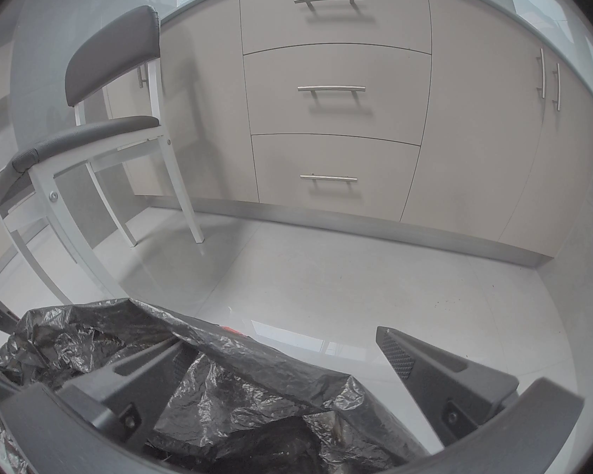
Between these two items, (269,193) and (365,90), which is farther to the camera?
(269,193)

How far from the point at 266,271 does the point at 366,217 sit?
36.9 centimetres

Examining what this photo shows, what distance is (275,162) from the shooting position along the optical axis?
0.506m

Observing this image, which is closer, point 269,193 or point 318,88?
point 318,88

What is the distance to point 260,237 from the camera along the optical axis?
0.641 metres

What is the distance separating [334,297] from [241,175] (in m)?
0.459

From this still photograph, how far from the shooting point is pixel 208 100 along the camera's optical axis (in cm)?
42.7

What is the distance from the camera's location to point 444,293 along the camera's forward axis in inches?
16.77

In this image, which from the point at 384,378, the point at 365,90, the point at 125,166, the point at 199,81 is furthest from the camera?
the point at 125,166

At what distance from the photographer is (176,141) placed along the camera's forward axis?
53.2 cm

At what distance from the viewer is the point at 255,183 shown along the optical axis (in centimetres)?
56.5

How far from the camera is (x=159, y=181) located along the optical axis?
667mm

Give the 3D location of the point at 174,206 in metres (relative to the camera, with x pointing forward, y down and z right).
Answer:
(0.820, -0.162, -0.626)

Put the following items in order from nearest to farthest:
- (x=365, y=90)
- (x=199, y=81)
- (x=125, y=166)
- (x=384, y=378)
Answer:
1. (x=384, y=378)
2. (x=365, y=90)
3. (x=199, y=81)
4. (x=125, y=166)

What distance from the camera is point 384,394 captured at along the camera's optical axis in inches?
10.03

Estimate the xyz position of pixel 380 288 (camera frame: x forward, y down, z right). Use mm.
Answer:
(456, 138, 226)

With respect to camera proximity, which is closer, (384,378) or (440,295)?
(384,378)

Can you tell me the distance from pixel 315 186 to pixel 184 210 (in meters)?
0.423

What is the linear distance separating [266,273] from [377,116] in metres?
0.496

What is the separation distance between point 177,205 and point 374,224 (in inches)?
36.03

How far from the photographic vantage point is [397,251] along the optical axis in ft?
1.862

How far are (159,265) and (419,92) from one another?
88.1cm

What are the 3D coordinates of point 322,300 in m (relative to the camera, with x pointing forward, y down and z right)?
(0.433, 0.157, 0.065)
